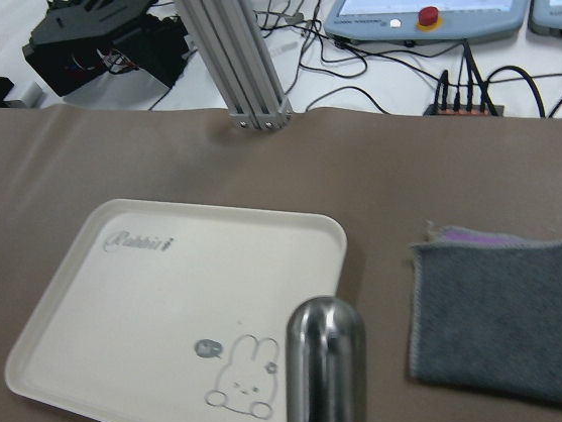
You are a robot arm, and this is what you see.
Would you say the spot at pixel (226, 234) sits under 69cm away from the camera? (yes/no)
yes
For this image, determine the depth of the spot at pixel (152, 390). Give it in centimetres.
40.7
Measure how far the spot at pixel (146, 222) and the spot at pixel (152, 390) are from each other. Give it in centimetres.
18.6
